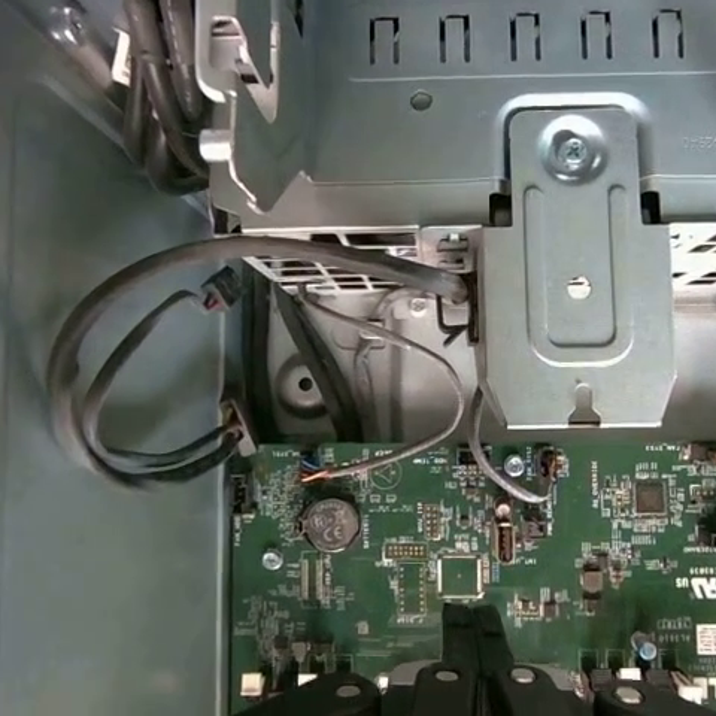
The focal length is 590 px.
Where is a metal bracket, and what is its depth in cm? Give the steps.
Location: (575, 349)
Edges: (569, 111), (578, 424)
Span in pixels = sqrt((578 - 569)^2 + (424 - 111)^2) = 313 px
Physical span: about 8.2 cm
Depth = focal length * physical span / span in pixels = 590 * 8.2 / 313 = 15.5 cm
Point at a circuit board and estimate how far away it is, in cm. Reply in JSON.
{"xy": [651, 545], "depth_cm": 22.5}
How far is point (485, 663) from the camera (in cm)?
11.4
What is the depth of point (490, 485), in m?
0.229
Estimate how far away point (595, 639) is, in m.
0.223
